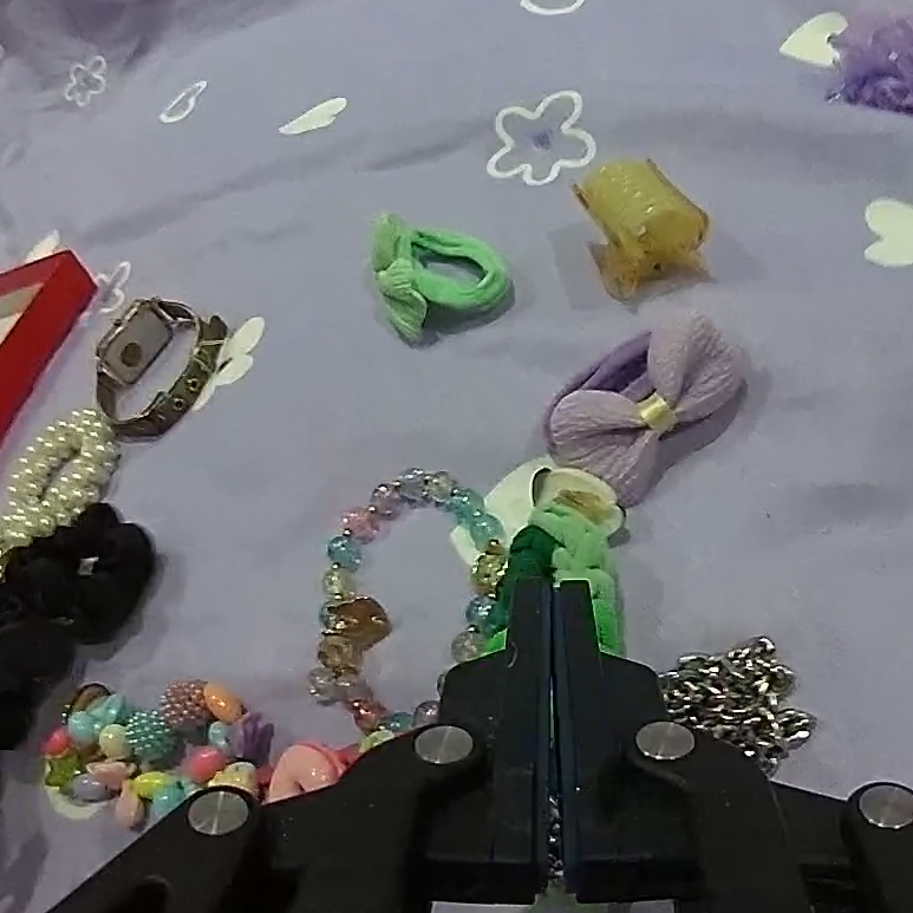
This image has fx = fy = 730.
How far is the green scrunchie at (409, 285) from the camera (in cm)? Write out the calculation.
Actual span: about 3.6 cm
Opposite edges: (379, 287), (481, 241)
Span in the image = sqrt((481 - 379)^2 + (287 - 241)^2) = 112 px
Depth = focal length * actual span / span in the image = 730 * 3.6 / 112 = 23.5 cm
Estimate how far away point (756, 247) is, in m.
0.208
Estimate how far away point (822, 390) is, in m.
0.174
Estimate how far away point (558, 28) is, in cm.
32.6
